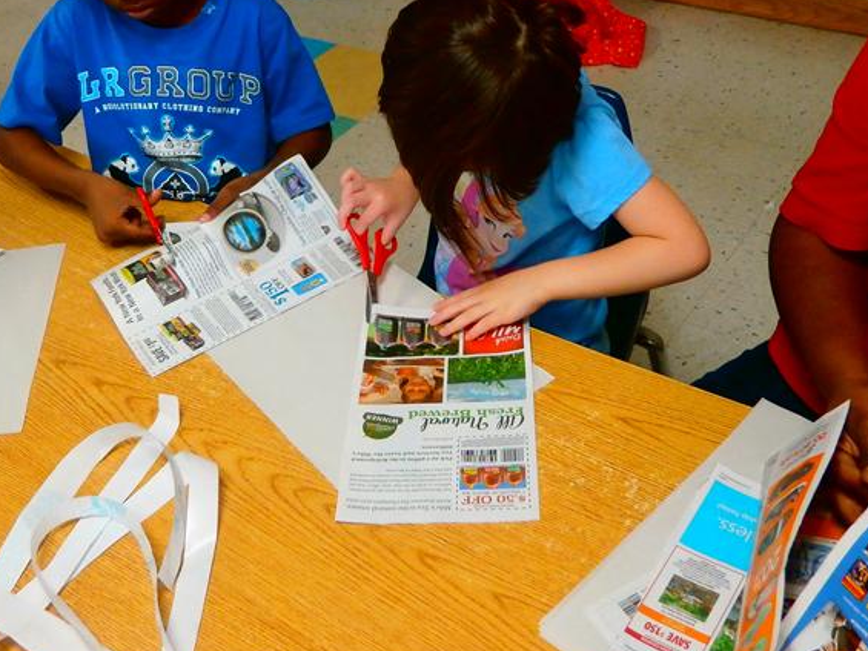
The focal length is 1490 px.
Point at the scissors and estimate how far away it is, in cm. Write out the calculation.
Location: (372, 258)
Endpoints: (357, 212), (372, 315)
Size in pixels = √((372 − 357)² + (315 − 212)²) = 104 px
True size ≈ 9.9 cm
Depth = focal length × true size ÷ size in pixels = 1490 × 9.9 ÷ 104 = 141.8 cm
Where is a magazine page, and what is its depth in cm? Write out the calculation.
Location: (229, 270)
Endpoints: (122, 329), (334, 212)
Size in pixels = √((334 − 122)² + (329 − 212)²) = 242 px
True size ≈ 23.0 cm
Depth = focal length × true size ÷ size in pixels = 1490 × 23.0 ÷ 242 = 141.6 cm
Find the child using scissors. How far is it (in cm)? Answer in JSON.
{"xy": [516, 166], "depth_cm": 139.1}
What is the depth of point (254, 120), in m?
1.675
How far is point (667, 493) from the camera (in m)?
1.204
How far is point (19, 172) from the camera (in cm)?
157.0
